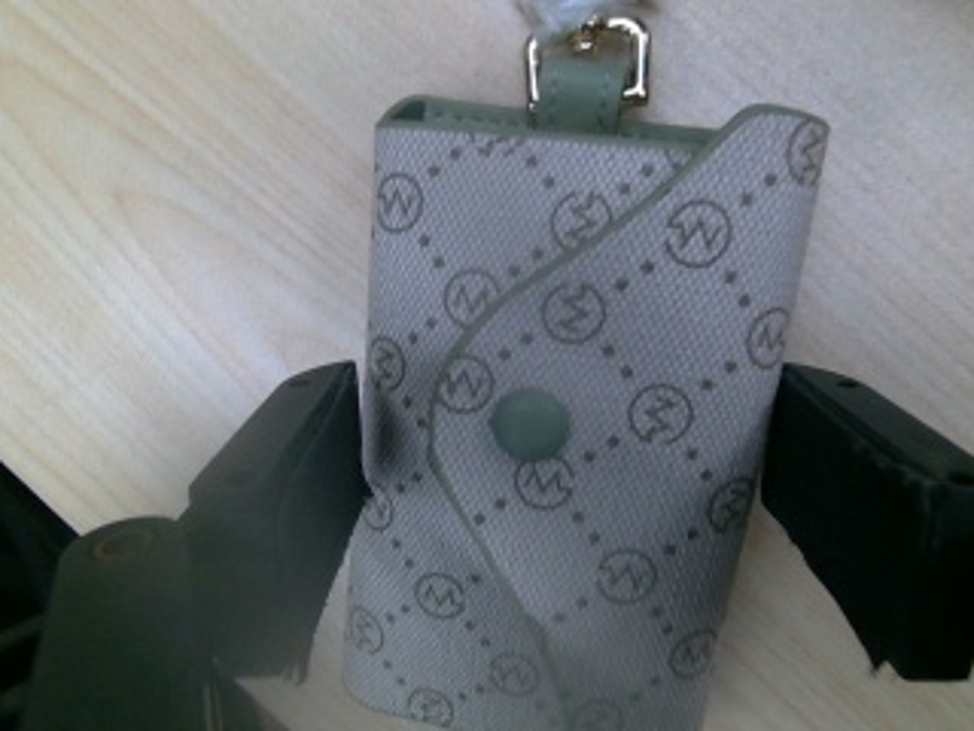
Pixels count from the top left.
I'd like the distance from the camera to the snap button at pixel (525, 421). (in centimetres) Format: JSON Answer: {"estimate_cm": 9}
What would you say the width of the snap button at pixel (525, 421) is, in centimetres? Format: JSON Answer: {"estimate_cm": 1}
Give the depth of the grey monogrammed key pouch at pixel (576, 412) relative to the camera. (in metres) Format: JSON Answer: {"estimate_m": 0.09}
